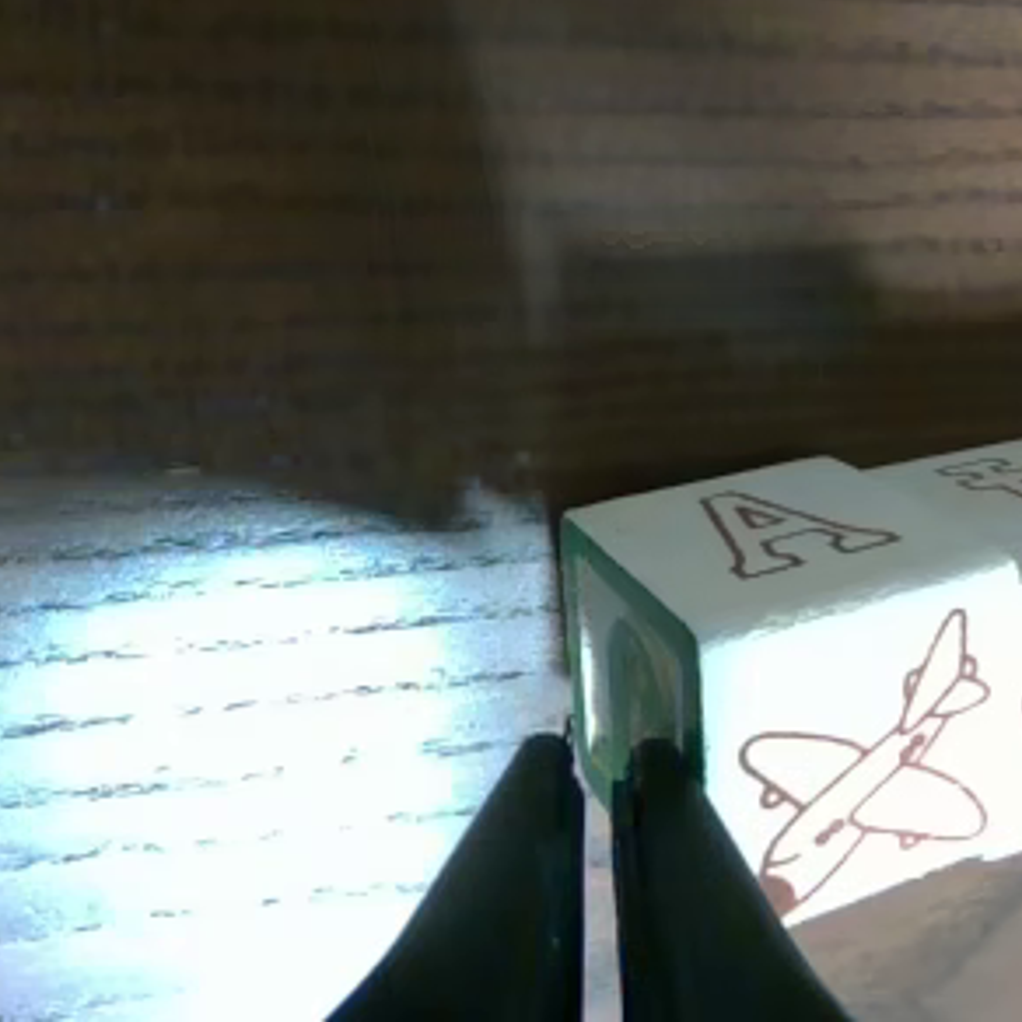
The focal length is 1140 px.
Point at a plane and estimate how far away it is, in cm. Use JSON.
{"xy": [859, 792], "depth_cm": 9.5}
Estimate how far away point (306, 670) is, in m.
0.11
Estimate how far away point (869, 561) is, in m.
0.10
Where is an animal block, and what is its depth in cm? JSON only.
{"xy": [775, 596], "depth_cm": 9.2}
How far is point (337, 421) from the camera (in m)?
0.10
